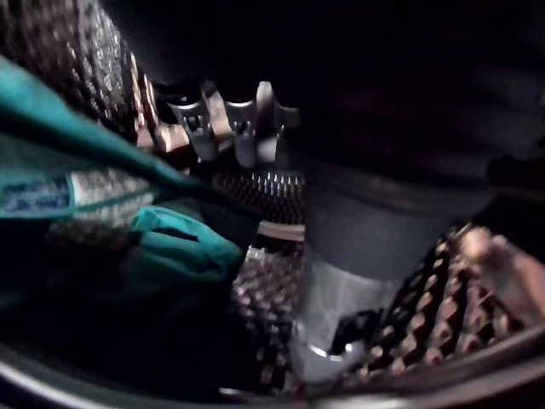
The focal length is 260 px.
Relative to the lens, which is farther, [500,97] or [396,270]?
[396,270]

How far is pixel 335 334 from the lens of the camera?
7.4 cm

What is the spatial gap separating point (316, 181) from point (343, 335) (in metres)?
0.046

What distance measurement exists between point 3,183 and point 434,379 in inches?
4.78

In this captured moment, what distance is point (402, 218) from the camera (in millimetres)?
51

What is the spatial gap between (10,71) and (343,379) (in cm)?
12.7

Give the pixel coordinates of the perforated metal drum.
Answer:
[263,290]

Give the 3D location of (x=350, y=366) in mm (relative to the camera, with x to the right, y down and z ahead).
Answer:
(22, 47, 78)

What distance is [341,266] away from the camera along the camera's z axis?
62 mm

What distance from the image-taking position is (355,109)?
43mm

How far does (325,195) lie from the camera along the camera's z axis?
55 mm

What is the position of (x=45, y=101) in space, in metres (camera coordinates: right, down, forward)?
(-0.077, -0.036, 0.083)

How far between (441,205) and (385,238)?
0.012 meters

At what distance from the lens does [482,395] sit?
0.149 feet

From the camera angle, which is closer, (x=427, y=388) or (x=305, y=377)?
(x=427, y=388)

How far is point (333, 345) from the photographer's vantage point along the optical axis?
0.075 metres

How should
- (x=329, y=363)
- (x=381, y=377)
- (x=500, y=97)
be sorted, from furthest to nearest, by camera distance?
(x=329, y=363)
(x=381, y=377)
(x=500, y=97)

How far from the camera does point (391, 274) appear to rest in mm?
61
